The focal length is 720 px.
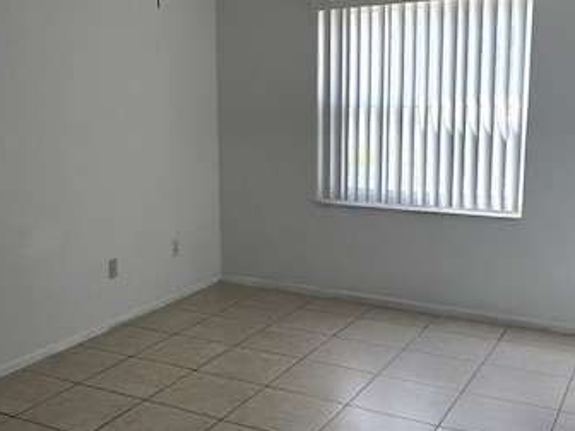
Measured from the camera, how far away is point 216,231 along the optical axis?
5171 mm

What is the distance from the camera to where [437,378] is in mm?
3509

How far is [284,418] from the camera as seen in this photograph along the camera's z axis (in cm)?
308

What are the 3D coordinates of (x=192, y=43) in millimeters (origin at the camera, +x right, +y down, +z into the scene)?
(-632, -1143, 4731)

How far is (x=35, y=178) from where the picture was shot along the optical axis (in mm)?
3582

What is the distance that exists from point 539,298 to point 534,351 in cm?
43

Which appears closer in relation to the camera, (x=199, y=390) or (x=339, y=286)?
(x=199, y=390)

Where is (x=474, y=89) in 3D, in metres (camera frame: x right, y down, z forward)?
(1.06, -0.72, 4.20)

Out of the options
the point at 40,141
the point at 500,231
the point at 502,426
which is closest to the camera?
the point at 502,426

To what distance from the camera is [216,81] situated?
499cm

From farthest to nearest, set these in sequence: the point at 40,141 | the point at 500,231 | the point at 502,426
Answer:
1. the point at 500,231
2. the point at 40,141
3. the point at 502,426

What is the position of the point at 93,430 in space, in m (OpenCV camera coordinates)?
(-0.80, 0.88, 2.92)

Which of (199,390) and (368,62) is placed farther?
(368,62)

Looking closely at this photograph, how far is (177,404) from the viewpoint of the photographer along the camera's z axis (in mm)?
3184

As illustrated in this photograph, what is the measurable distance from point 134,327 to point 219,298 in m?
0.76

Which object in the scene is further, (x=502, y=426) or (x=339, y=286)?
(x=339, y=286)

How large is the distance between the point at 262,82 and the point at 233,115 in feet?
1.06

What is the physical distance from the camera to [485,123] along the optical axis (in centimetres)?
420

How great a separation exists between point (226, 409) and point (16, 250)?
1.33 m

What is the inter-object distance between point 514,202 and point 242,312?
68.2 inches

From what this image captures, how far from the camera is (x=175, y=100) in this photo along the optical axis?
4619 millimetres

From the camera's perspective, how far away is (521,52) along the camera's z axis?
4.06 metres

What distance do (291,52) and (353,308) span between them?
67.1 inches
